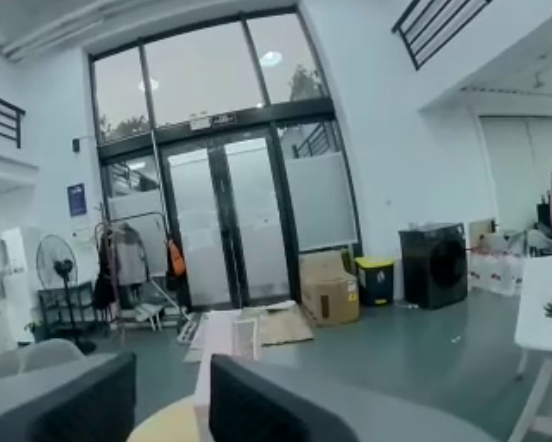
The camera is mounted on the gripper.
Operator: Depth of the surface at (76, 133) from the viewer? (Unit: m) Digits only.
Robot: 2.703
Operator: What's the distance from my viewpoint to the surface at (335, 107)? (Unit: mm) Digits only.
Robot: 3469
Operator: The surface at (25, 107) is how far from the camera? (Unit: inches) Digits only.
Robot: 100.2
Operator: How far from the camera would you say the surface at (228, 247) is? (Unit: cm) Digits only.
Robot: 331.1
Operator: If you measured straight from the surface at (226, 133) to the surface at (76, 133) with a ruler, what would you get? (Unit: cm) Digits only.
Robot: 207.2
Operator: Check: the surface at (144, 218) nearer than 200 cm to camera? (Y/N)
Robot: N
